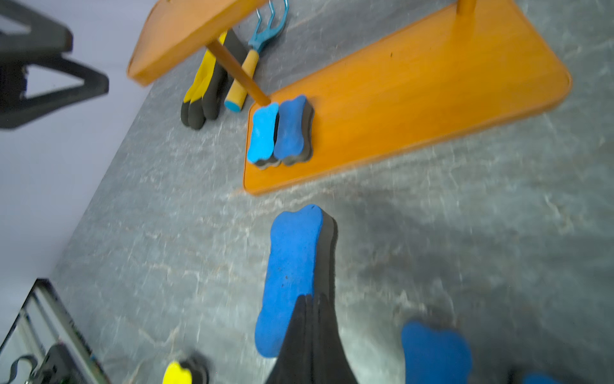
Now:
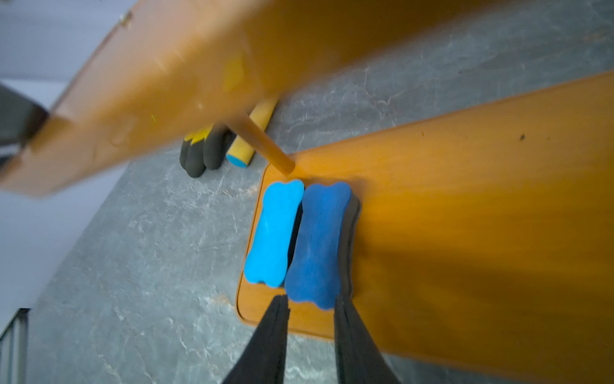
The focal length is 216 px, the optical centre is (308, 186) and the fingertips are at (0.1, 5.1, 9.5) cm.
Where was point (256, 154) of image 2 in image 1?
[247, 101]
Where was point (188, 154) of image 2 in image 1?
[189, 112]
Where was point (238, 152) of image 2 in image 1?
[234, 97]
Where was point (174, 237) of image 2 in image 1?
[188, 173]
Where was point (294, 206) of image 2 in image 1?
[273, 116]
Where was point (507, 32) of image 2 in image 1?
out of view
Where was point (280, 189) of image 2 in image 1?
[263, 110]
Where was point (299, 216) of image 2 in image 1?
[277, 119]
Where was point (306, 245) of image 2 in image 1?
[284, 130]
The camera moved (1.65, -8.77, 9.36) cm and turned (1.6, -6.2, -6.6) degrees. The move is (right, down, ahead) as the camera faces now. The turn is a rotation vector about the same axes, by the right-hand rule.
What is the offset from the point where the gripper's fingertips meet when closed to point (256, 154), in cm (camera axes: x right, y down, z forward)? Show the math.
Same point in image 1: (247, 101)
Lens distortion: small, but non-square pixels can throw off triangulation
Estimated depth ≈ 25.3 cm
Right of the camera ≈ -6.0 cm
Down from the camera ≈ -3.6 cm
From the fingertips = (right, down, depth) - fingertips = (-6.0, -3.6, 25.3) - (0.1, 5.1, 9.5) = (-6.1, -8.7, 15.8) cm
If I closed now, would that point be between the fingertips? no
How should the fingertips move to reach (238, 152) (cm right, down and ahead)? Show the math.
Same point in image 1: (234, 97)
Lens distortion: small, but non-square pixels can throw off triangulation
Estimated depth ≈ 23.5 cm
Right of the camera ≈ -7.6 cm
Down from the camera ≈ -3.5 cm
From the fingertips = (right, down, depth) - fingertips = (-7.6, -3.5, 23.5) - (0.1, 5.1, 9.5) = (-7.7, -8.6, 14.0) cm
If I closed now, would that point be between the fingertips? no
